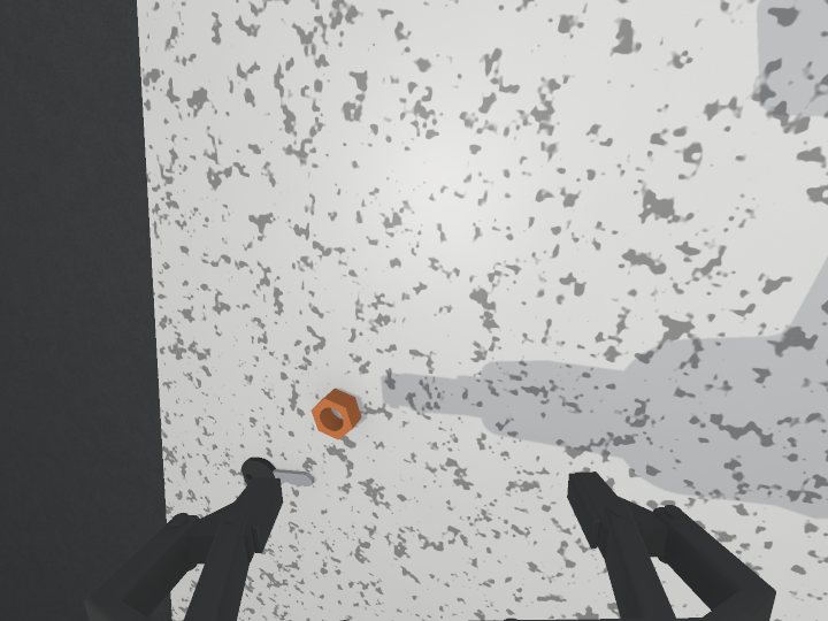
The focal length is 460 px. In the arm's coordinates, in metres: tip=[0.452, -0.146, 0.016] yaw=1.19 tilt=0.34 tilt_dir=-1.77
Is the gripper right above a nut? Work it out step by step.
Nut: pixel (330, 420)
Where the gripper would land: (461, 409)
Offset right in the picture ≈ -0.063 m
Offset up in the picture ≈ -0.015 m
Picture right, in the arm's axes = (cos(yaw), sin(yaw)) = (cos(1.19), sin(1.19)) = (0.372, 0.928)
Picture up, in the arm's axes = (-sin(yaw), cos(yaw)) = (-0.928, 0.372)
Move = offset right × picture right + offset up × picture up = -0.063 × (0.372, 0.928) + (-0.015) × (-0.928, 0.372) = (-0.010, -0.064) m
Goal = tip + move = (0.452, -0.146) + (-0.010, -0.064) = (0.442, -0.210) m
Distance to move = √((-0.010)² + (-0.064)²) = 0.065 m
Lined up (within 0.02 m)? 0.065 ≥ 0.02, so no
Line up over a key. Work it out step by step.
Key: pixel (268, 469)
Where the gripper would land: (461, 409)
Offset right in the picture ≈ -0.106 m
Offset up in the picture ≈ -0.055 m
Picture right, in the arm's axes = (cos(yaw), sin(yaw)) = (cos(1.19), sin(1.19)) = (0.372, 0.928)
Picture up, in the arm's axes = (-sin(yaw), cos(yaw)) = (-0.928, 0.372)
Move = offset right × picture right + offset up × picture up = -0.106 × (0.372, 0.928) + (-0.055) × (-0.928, 0.372) = (0.012, -0.119) m
Goal = tip + move = (0.452, -0.146) + (0.012, -0.119) = (0.464, -0.265) m
Distance to move = √(0.012² + (-0.119)²) = 0.120 m
Lined up already (within 0.02 m)? 0.120 ≥ 0.02, so no
